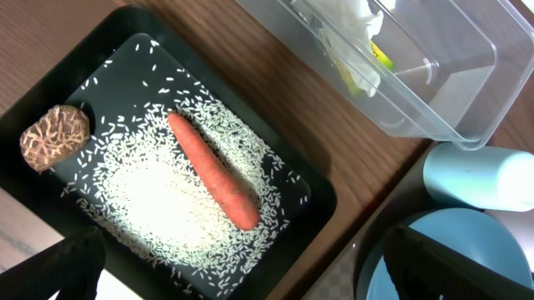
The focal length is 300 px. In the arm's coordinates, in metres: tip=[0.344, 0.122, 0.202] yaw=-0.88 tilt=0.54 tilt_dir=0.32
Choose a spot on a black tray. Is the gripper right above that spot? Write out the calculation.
Black tray: pixel (34, 187)
Spot straight below the gripper: (201, 179)
Offset right in the picture ≈ -0.148 m
Offset up in the picture ≈ -0.007 m
Picture right, in the arm's axes = (cos(yaw), sin(yaw)) = (cos(-0.88), sin(-0.88)) = (0.637, -0.771)
Picture up, in the arm's axes = (-sin(yaw), cos(yaw)) = (0.771, 0.637)
Move = offset right × picture right + offset up × picture up = -0.148 × (0.637, -0.771) + (-0.007) × (0.771, 0.637) = (-0.100, 0.110) m
Target = tip + move = (0.344, 0.122) + (-0.100, 0.110) = (0.244, 0.232) m
Length of the move = √((-0.100)² + 0.110²) = 0.149 m
Lined up (within 0.02 m)? 0.149 ≥ 0.02, so no
